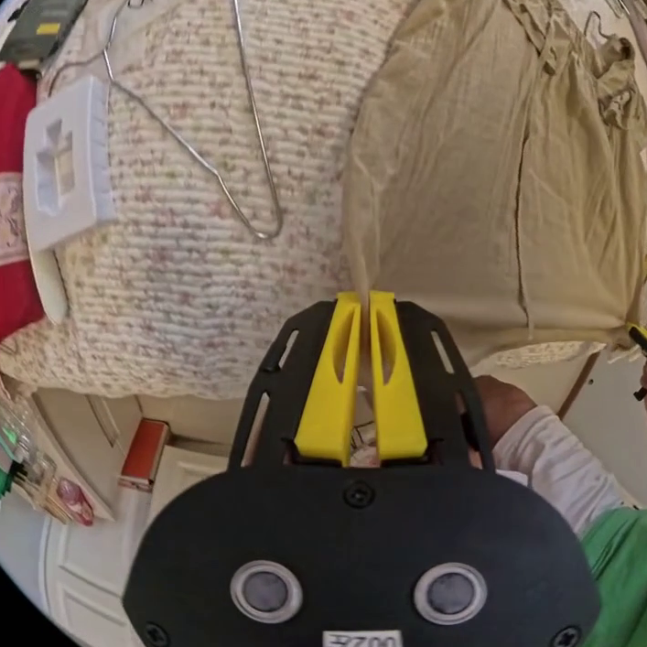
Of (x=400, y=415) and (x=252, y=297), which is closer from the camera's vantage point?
(x=400, y=415)

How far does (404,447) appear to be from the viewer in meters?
0.06

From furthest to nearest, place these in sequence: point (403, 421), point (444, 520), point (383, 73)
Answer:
1. point (383, 73)
2. point (403, 421)
3. point (444, 520)

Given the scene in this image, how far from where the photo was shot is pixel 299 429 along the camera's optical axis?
0.234ft

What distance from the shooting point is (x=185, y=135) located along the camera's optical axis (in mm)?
148

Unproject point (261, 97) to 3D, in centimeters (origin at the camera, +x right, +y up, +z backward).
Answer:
(-5.6, 16.6, -14.7)

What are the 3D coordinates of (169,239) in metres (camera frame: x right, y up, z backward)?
(-0.123, 0.061, -0.179)

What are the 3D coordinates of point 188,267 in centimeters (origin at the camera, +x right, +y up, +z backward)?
(-11.0, 4.1, -19.2)

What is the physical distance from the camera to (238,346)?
0.761 feet

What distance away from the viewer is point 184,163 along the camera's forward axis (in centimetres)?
15.8

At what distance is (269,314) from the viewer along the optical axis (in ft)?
0.72

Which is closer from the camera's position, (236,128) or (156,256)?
(236,128)

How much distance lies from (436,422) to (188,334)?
0.702 feet

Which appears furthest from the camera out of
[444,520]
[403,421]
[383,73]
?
[383,73]

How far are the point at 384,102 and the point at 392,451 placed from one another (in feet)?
0.78

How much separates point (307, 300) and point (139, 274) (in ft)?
0.48

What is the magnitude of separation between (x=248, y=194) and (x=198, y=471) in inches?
43.06

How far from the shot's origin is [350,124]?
0.16m

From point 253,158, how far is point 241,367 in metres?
0.18

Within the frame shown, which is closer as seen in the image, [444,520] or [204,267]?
[444,520]

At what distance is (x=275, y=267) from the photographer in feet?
0.68

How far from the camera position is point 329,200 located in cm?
18.6
